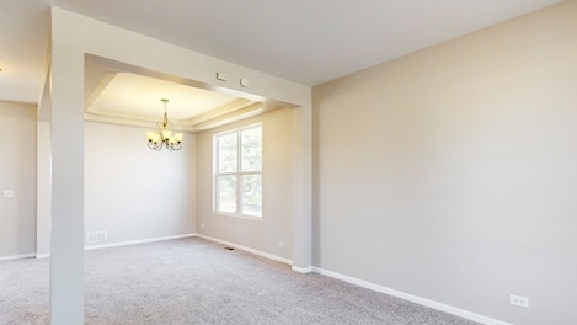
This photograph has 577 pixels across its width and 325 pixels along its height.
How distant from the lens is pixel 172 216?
6779mm

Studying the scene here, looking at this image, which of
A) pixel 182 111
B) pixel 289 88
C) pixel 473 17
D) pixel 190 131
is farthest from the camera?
pixel 190 131

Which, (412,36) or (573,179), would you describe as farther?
(412,36)

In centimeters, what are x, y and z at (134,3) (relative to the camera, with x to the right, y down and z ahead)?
(-123, -126, 242)

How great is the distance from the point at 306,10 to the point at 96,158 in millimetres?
5213

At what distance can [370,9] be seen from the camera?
2.66 metres

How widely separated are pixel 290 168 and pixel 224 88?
190 centimetres

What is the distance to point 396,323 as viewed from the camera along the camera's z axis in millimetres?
2826

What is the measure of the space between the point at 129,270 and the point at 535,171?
16.2ft

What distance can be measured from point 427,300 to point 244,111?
3950mm

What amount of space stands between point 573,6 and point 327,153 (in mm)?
2693

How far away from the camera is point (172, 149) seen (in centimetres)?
657

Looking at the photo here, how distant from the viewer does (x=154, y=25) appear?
9.02 ft

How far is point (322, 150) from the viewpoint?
448cm

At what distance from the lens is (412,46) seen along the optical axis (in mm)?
3387

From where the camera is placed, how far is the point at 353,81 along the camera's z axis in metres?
4.14

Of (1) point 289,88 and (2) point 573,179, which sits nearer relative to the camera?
(2) point 573,179

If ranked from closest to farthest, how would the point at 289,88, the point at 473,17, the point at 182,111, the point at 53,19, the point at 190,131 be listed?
the point at 53,19, the point at 473,17, the point at 289,88, the point at 182,111, the point at 190,131

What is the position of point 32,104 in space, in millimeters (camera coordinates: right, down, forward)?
(-4596, -1037, 5230)

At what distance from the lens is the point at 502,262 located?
282cm

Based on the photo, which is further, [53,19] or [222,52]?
[222,52]

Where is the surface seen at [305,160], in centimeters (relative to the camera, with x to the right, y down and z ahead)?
(23, -1, 450)

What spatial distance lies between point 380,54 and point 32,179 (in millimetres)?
6060
